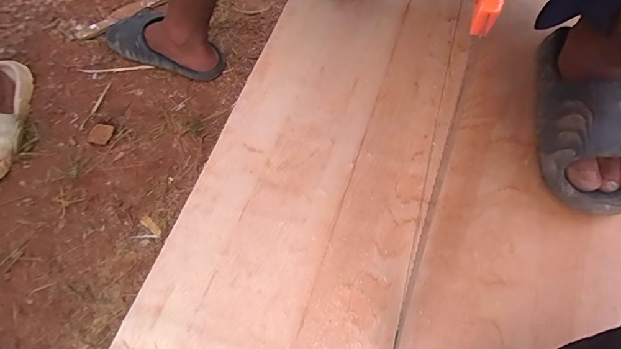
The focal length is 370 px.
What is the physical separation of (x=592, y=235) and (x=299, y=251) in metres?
0.296

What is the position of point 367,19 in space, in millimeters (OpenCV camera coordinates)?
(84, -225, 535)

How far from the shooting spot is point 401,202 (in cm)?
39.9

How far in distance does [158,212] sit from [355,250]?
0.395m

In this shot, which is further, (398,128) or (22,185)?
(22,185)

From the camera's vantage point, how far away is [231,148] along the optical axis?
1.430 feet

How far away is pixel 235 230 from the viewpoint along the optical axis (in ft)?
1.275

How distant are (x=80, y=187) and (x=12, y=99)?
0.226 metres

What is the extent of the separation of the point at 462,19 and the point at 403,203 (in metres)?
0.304

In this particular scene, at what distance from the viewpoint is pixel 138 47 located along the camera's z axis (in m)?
0.750

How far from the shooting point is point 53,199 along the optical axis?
64.6 centimetres

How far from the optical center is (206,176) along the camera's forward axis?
1.378 feet

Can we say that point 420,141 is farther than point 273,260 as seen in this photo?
Yes

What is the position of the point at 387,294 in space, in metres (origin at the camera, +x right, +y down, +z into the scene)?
(0.074, 0.115, 0.353)

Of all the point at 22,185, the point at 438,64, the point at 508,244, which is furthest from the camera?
the point at 22,185

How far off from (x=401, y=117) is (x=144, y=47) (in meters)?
0.556

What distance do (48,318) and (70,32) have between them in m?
0.603

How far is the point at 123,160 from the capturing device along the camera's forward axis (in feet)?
2.234

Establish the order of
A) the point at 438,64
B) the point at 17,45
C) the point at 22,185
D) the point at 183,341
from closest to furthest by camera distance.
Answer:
the point at 183,341 → the point at 438,64 → the point at 22,185 → the point at 17,45

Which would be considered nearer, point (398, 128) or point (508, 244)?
point (508, 244)

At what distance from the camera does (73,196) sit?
2.127 feet

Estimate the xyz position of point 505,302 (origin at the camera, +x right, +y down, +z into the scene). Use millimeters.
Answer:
(184, 120, 346)

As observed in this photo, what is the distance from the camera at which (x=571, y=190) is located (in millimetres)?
360
